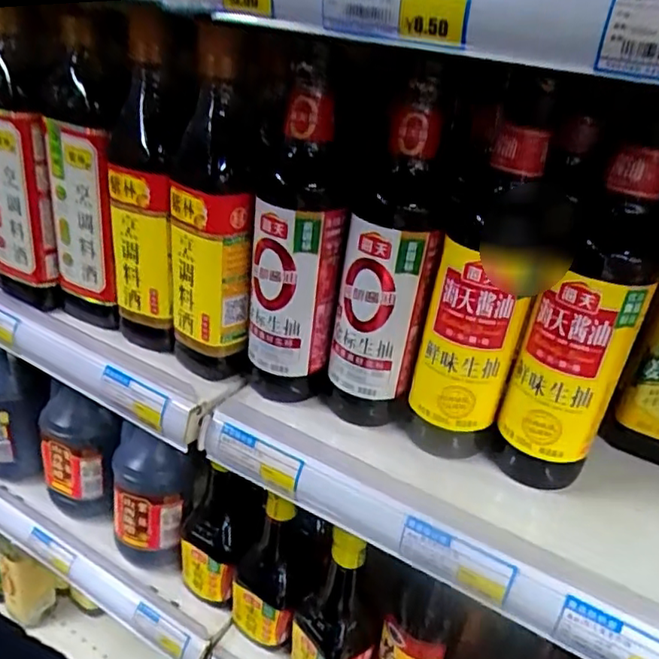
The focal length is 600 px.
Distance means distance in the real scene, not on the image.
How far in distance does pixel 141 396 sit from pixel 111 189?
0.164m

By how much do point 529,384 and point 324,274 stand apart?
0.517ft

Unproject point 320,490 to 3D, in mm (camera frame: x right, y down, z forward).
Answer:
(-7, 112, 416)

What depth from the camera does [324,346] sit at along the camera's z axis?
17.93 inches

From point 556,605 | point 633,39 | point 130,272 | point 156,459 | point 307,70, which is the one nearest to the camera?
point 633,39

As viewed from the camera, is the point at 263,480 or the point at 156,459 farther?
the point at 156,459

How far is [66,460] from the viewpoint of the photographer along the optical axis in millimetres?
680

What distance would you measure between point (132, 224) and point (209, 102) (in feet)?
0.386

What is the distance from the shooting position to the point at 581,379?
36.6 centimetres

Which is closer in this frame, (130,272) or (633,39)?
(633,39)

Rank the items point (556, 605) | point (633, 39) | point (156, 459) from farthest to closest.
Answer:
1. point (156, 459)
2. point (556, 605)
3. point (633, 39)

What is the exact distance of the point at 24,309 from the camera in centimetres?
53.7

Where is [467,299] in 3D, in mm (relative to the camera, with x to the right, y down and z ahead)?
(86, -19, 375)

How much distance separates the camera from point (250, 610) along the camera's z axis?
58.1 cm

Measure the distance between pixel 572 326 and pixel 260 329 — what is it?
21.6cm

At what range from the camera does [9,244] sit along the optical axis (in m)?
0.533

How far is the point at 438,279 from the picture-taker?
0.389 m

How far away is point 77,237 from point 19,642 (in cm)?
30.5

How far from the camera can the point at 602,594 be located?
1.090 feet

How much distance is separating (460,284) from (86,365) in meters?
0.323

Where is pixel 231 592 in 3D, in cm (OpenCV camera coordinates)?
(-10.0, 26.8, 61.3)

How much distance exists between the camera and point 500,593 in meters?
0.359
